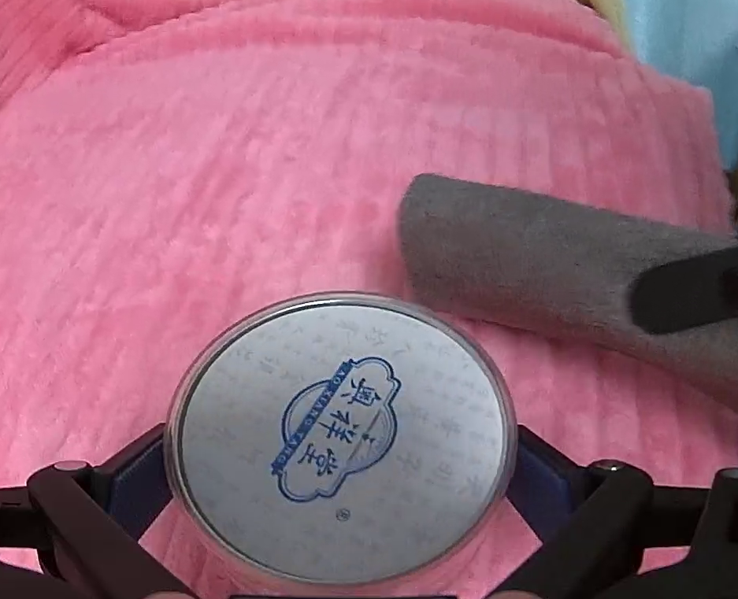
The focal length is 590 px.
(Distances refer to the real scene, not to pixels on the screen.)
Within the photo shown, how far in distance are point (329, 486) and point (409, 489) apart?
18mm

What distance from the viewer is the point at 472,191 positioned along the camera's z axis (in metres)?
0.195

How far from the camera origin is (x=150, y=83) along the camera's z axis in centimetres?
45.1

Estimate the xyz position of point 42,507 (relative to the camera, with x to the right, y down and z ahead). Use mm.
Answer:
(-53, 34, 80)

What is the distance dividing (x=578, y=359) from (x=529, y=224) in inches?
3.25

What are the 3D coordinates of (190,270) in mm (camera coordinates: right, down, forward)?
(-96, -16, 307)

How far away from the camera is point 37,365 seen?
0.279 metres

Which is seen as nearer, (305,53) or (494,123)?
(494,123)

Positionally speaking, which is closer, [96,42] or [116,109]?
[116,109]

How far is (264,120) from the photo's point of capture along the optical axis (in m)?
0.381

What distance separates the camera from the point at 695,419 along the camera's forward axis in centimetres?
21.3

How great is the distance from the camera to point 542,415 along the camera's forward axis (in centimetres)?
22.6

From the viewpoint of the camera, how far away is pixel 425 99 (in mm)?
366

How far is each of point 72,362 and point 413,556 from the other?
0.232 meters

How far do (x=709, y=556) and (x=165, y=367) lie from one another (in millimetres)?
251

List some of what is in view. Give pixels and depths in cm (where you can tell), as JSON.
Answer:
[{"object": "cloth", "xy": [580, 288], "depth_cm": 17.3}, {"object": "pink blanket", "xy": [153, 224], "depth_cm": 33.4}, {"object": "clear plastic jar", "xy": [340, 435]}]

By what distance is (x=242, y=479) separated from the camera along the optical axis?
4.92 inches

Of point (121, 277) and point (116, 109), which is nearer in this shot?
point (121, 277)
